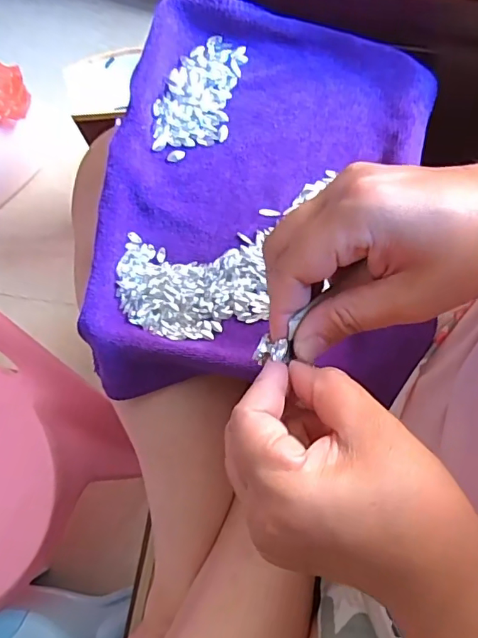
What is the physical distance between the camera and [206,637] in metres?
0.303

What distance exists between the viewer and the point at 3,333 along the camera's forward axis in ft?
2.011

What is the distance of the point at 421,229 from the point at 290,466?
0.347 ft

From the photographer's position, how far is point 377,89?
1.196 ft

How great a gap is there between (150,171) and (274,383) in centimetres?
19.2

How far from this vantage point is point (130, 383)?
350mm

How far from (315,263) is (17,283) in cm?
95.4

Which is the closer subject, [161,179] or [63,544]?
[161,179]

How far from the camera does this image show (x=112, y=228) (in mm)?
338

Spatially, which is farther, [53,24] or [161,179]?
[53,24]

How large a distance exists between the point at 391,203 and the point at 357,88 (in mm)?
207

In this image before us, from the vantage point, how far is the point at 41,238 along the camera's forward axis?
3.562 feet

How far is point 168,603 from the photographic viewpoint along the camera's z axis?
1.295 ft

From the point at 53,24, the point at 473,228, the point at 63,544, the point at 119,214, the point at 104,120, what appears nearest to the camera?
the point at 473,228

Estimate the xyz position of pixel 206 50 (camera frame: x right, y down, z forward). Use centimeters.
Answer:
(-1.8, -18.2, 36.9)

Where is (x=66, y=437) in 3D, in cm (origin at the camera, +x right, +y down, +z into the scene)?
(-22.1, 16.1, 66.7)

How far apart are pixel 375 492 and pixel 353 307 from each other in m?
0.083

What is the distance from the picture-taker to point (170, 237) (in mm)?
343

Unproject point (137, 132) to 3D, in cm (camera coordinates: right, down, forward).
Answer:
(-6.3, -11.9, 35.0)

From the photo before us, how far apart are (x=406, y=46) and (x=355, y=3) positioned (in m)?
0.049

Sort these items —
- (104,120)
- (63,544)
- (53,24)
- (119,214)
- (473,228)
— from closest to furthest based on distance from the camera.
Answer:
1. (473,228)
2. (119,214)
3. (104,120)
4. (63,544)
5. (53,24)

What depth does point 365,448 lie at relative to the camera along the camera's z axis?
0.183 metres

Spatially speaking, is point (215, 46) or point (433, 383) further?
point (215, 46)
